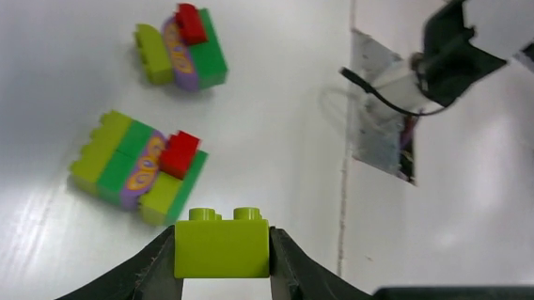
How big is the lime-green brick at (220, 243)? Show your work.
True size ≈ 3.2 cm
Opposite edges: (175, 243), (268, 243)
Apparent size = 268 - 175 = 93 px
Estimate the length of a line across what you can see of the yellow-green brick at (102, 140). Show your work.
True size ≈ 6.6 cm
Opposite edges: (80, 187), (116, 112)
Apparent size = sqrt((116 - 80)^2 + (187 - 112)^2) = 83 px
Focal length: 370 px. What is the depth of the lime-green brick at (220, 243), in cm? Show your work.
Depth = focal length * true size / apparent size = 370 * 3.2 / 93 = 12.7 cm
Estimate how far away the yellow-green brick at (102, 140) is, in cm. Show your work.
Depth = focal length * true size / apparent size = 370 * 6.6 / 83 = 29.4 cm
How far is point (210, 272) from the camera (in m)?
0.12
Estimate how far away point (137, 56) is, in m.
0.35
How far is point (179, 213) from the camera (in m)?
0.28
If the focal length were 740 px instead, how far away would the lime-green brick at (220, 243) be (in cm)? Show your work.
Depth = focal length * true size / apparent size = 740 * 3.2 / 93 = 25.5 cm
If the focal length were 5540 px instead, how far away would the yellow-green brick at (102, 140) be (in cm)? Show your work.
Depth = focal length * true size / apparent size = 5540 * 6.6 / 83 = 440.5 cm
